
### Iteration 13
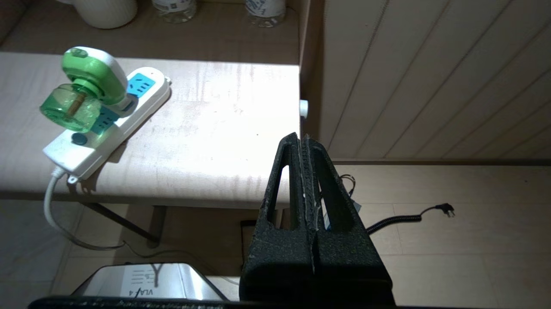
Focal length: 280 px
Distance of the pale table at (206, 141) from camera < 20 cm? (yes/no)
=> No
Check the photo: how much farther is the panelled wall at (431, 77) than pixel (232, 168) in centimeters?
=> 33.6

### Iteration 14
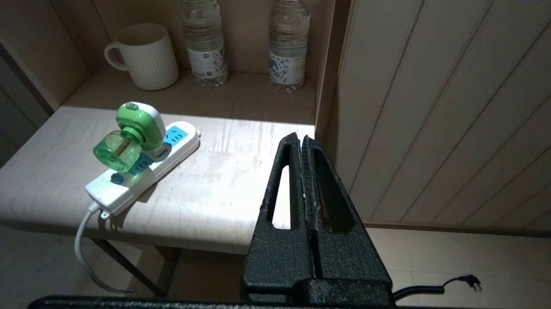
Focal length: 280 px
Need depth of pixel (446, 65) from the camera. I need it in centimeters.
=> 54.0

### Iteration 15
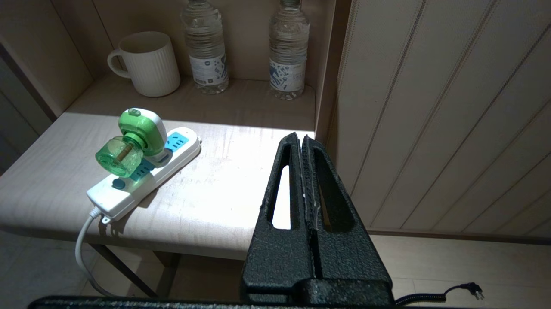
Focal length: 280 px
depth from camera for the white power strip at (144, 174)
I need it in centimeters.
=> 40.1
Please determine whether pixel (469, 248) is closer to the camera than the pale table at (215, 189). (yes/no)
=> No
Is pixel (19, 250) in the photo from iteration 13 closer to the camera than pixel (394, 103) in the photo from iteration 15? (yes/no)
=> No
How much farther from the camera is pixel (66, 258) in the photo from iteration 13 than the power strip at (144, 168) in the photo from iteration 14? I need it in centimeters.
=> 67.3

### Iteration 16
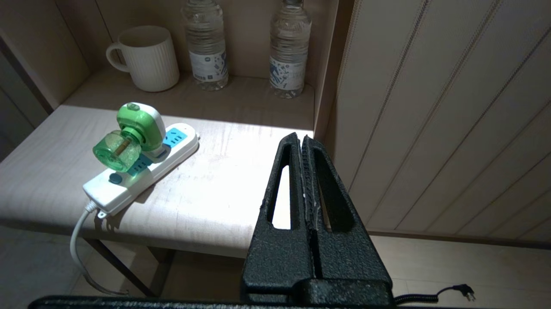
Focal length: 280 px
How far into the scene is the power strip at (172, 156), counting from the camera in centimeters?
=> 42.3
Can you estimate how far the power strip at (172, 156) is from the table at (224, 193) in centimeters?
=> 9.9
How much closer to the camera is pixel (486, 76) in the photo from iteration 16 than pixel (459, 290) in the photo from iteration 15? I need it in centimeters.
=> 58.5
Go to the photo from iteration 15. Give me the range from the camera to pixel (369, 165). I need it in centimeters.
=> 81.9
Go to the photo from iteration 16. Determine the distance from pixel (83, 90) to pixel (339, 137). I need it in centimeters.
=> 59.2
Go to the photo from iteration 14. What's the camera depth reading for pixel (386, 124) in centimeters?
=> 68.7
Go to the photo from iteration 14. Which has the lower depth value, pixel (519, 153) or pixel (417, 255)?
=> pixel (519, 153)
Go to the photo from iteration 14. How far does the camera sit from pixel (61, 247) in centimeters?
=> 115.8
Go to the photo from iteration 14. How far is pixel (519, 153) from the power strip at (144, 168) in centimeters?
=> 92.7
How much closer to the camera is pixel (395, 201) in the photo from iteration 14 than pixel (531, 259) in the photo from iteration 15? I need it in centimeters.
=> 18.4
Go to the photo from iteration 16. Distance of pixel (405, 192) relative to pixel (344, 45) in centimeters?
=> 68.8
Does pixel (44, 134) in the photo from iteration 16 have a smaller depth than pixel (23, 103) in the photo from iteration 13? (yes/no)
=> No
